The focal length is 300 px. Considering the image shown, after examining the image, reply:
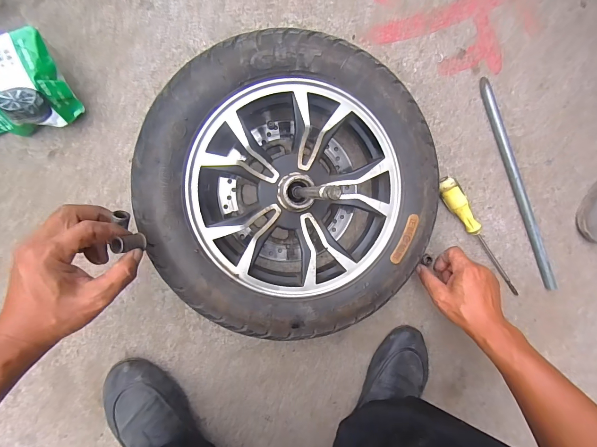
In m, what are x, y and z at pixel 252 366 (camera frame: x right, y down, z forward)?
(-0.075, 0.232, 0.486)

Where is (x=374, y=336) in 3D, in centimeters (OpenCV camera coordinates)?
(13.1, 19.6, 51.5)

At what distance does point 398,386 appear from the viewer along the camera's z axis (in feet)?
1.560

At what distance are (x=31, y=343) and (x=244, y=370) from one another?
30.0cm

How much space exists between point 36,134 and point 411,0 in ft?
1.918

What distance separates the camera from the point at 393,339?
489 mm

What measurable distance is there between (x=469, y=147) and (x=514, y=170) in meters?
0.088

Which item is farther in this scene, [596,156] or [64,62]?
[596,156]

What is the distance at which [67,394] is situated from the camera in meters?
0.451

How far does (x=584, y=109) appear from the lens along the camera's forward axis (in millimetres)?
524

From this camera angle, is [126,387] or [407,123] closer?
[407,123]

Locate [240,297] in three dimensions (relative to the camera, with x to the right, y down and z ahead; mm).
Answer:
(-72, 93, 372)

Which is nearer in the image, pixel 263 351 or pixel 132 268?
pixel 132 268

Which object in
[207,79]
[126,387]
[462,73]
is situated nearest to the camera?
[207,79]

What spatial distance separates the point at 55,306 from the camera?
26.2 centimetres

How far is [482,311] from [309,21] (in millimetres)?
483

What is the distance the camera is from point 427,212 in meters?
0.400

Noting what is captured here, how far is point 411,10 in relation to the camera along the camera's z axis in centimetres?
46.7

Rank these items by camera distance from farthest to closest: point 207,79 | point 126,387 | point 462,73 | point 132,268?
1. point 462,73
2. point 126,387
3. point 207,79
4. point 132,268

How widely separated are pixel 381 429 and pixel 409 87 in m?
0.498

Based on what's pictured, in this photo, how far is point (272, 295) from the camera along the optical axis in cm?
37.9

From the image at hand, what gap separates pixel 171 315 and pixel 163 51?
38.7cm

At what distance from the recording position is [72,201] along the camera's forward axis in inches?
16.81
